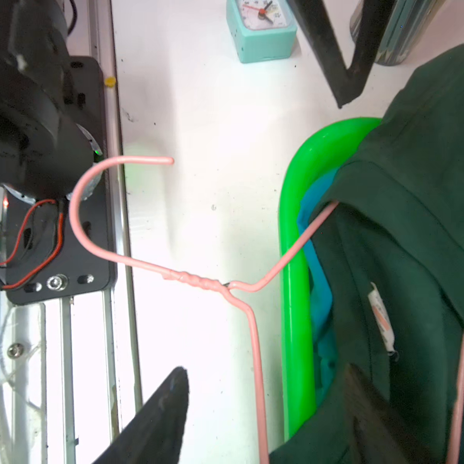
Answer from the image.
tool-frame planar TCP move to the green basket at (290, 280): Right 0.011 m, up 0.003 m
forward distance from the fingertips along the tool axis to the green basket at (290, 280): 0.053 m
